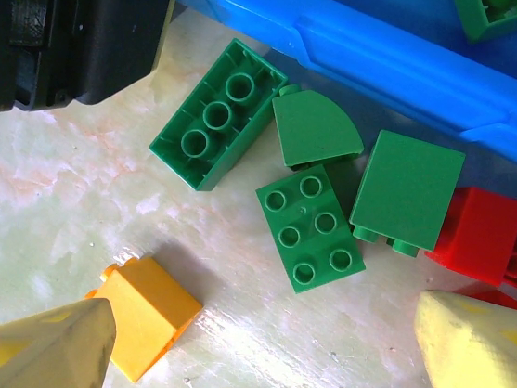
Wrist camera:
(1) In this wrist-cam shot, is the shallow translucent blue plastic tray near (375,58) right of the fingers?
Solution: Yes.
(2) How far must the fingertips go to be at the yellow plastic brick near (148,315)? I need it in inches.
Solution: Around 3.2 inches to the yellow plastic brick near (148,315).
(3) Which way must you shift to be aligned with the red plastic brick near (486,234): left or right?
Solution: Going by the photo, right.
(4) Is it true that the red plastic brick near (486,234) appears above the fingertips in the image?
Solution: Yes.
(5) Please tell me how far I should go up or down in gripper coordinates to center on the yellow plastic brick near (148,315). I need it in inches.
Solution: The TCP, moving up or down in gripper coordinates to center on the yellow plastic brick near (148,315), needs to go 1.9 inches down.
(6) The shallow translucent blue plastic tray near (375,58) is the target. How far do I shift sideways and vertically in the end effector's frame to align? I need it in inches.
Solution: The in-plane displacement from the gripper axis to the shallow translucent blue plastic tray near (375,58) amounts to 1.5 inches to the right and 2.2 inches up.
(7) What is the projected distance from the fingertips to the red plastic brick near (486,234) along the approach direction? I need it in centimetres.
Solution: Close to 3.8 centimetres.
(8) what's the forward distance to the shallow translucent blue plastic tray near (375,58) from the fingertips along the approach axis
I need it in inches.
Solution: Estimated 2.1 inches.
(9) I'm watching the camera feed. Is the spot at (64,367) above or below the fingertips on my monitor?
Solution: The spot at (64,367) appears below the fingertips in the image.
